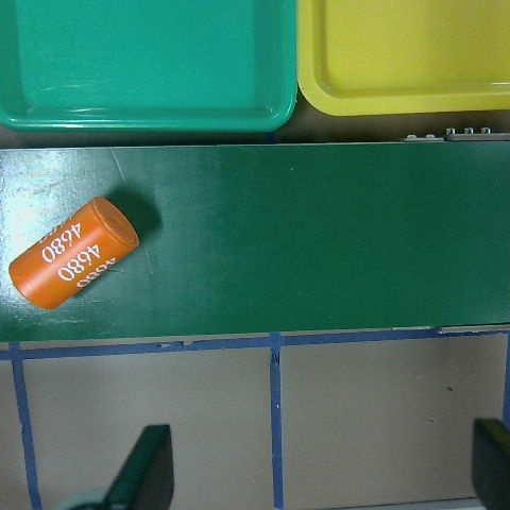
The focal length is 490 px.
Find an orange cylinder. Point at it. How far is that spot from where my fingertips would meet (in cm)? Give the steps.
Where the fingertips would meet: pixel (318, 433), depth ~ 16.0 cm
Orange cylinder: pixel (97, 236), depth ~ 35.0 cm
Forward = object depth - fingertip depth = 35.0 - 16.0 = 19.0 cm
Right of the fingertips ~ -14.3 cm
Down from the fingertips ~ -7.1 cm
Straight-line distance = sqrt(forward**2 + right**2 + down**2) = sqrt(19.0**2 + (-14.3)**2 + (-7.1)**2) = 24.8 cm
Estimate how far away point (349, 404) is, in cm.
49.0
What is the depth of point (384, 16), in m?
0.420
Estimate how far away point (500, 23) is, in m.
0.427
